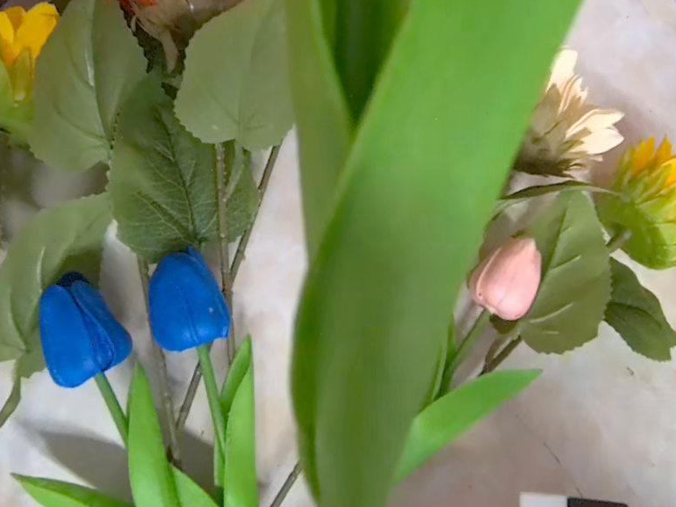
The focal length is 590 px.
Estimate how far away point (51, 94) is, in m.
0.239
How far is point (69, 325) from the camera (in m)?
0.243
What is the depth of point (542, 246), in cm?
33.5
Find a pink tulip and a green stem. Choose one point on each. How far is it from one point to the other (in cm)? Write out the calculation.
Pink tulip: at (507, 277), depth ~ 31.9 cm
Green stem: at (109, 394), depth ~ 25.6 cm
Gap across the image ~ 19.4 cm
Depth gap = 31.9 - 25.6 = 6.3 cm
Straight-line distance = sqrt(gap across the image**2 + depth gap**2) = sqrt(19.4**2 + 6.3**2) = 20.4 cm
